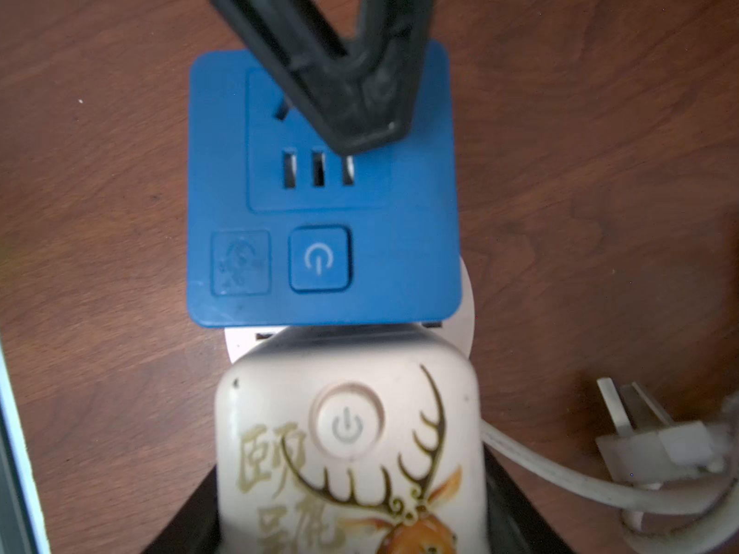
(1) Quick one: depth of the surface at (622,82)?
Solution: I'd estimate 14.9 centimeters.
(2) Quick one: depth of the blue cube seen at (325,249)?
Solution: I'd estimate 7.0 centimeters.
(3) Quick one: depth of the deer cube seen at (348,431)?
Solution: I'd estimate 6.0 centimeters.
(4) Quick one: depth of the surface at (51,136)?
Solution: I'd estimate 15.3 centimeters.
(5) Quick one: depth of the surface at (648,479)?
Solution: I'd estimate 12.0 centimeters.
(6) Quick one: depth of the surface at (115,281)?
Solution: I'd estimate 15.1 centimeters.
